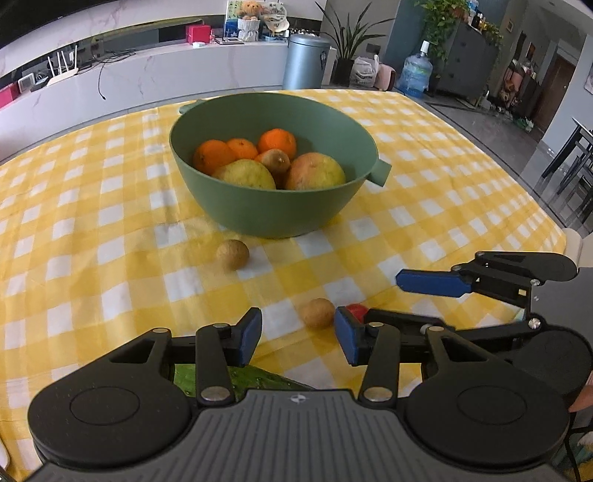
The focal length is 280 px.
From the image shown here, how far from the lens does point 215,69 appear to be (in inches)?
52.17

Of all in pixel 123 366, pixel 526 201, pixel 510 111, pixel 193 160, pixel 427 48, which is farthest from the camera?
pixel 510 111

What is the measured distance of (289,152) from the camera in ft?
0.989

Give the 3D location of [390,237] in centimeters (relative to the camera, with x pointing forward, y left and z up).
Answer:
(28.6, -10.0, 1.2)

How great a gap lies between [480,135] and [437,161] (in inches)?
90.02

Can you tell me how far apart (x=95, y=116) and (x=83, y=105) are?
0.341ft

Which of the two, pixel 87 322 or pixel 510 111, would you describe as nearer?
pixel 87 322

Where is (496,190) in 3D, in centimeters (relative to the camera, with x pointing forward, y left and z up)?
(42.3, -38.2, 11.1)

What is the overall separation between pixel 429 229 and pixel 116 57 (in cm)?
177.4

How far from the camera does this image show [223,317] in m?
0.202

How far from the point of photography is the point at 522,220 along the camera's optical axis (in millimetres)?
381

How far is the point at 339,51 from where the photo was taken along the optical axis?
1703 mm

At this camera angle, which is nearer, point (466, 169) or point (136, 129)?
point (136, 129)

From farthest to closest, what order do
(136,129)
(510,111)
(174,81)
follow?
(510,111), (174,81), (136,129)

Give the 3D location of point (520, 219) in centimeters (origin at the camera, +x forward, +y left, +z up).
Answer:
(38.3, -40.7, 5.2)

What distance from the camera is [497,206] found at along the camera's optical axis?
1.258 ft

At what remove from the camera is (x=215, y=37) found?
1.335 metres

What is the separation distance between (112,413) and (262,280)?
0.186 m

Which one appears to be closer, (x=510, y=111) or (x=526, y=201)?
(x=526, y=201)

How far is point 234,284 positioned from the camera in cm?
22.1

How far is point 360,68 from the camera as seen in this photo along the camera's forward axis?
5.921 feet

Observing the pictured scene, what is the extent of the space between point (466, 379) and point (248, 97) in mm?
332

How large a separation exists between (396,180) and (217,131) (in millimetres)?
243
